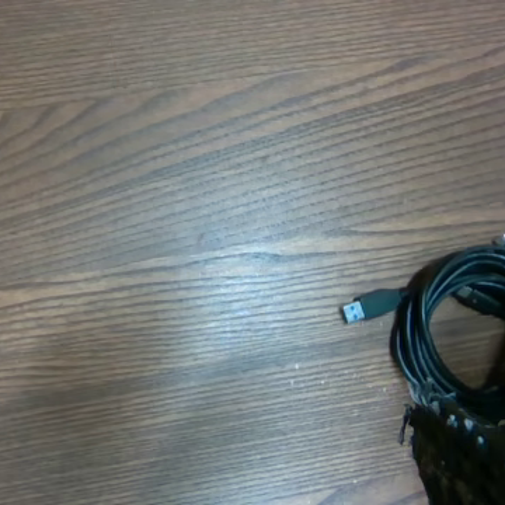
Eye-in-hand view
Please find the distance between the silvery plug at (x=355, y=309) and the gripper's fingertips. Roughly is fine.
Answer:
231 mm.
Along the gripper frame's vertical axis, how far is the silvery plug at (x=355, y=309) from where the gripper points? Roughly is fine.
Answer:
94 mm down.
